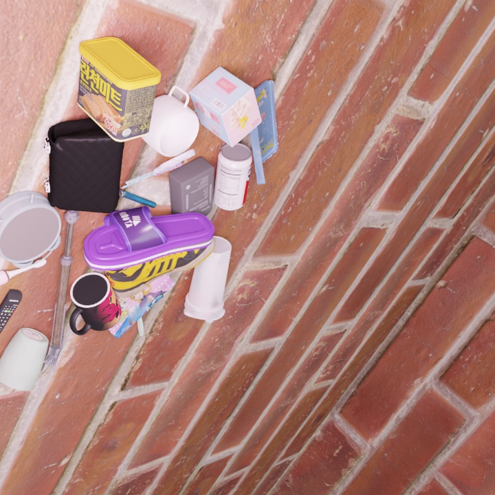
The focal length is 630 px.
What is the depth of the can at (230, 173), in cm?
131.6
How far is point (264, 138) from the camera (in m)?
1.282
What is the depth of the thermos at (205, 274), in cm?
150.7
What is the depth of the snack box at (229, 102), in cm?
114.8
